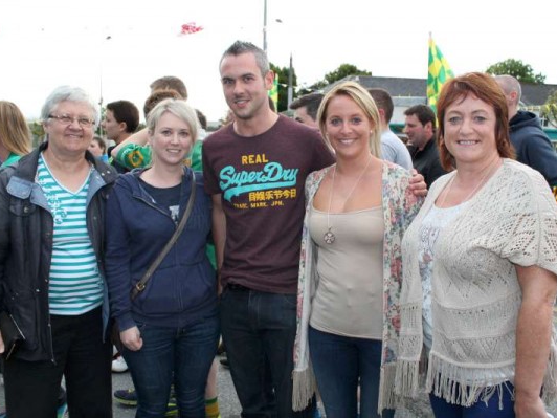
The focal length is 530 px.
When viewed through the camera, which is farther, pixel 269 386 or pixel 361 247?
pixel 269 386

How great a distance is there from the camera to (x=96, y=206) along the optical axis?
2736 mm

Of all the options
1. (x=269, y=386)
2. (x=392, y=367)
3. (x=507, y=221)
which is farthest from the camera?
(x=269, y=386)

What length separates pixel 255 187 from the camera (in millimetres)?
2769

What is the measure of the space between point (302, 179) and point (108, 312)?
1214mm

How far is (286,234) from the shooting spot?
279 cm

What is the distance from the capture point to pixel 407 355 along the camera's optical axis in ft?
7.51

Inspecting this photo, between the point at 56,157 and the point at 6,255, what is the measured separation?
0.55 metres

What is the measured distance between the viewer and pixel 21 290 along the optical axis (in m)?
2.58

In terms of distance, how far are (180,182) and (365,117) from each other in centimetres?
105

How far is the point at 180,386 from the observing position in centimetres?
285

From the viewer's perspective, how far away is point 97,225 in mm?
2707

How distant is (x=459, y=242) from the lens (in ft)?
6.47

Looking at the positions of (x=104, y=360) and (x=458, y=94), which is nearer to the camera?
(x=458, y=94)

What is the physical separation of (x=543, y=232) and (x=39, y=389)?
241 centimetres

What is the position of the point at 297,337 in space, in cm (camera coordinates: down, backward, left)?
(65, -268, -10)

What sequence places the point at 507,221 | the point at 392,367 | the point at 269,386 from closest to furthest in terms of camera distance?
the point at 507,221 → the point at 392,367 → the point at 269,386

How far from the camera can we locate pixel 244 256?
2785 mm

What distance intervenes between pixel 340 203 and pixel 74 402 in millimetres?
1766

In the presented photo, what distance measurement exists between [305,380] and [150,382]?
0.80m

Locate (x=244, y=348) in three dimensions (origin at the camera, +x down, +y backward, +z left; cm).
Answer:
(75, -284, 18)

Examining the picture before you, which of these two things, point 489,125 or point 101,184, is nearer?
point 489,125

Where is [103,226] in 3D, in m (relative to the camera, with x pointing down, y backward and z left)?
(0.09, -2.73, 0.90)
